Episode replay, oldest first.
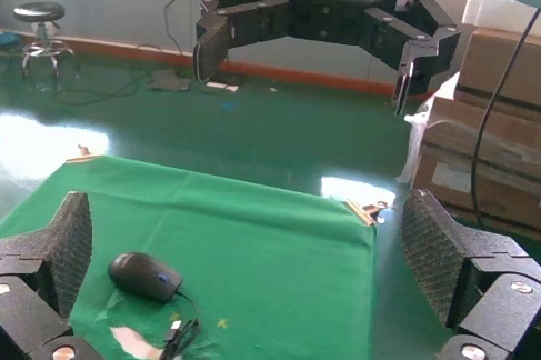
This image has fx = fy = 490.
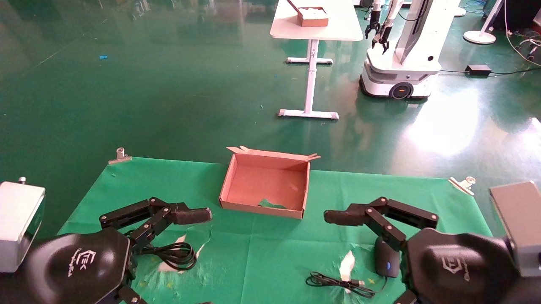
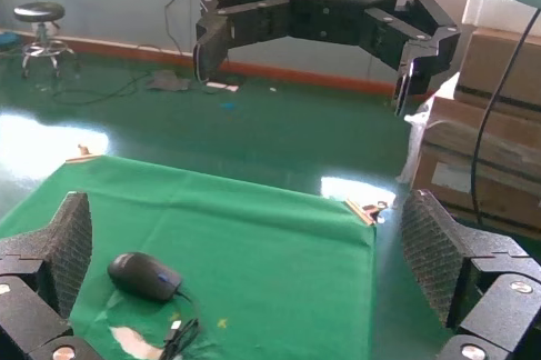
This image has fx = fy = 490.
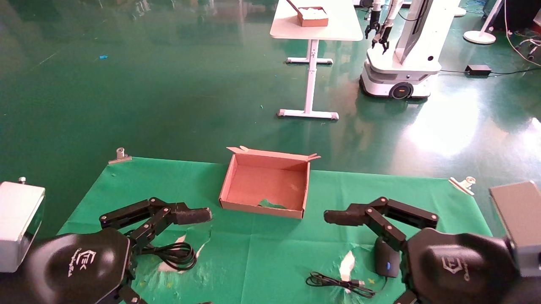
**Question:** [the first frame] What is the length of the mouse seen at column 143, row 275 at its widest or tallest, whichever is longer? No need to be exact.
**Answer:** 4 inches

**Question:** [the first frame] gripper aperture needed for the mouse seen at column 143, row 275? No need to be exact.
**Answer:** 2 inches

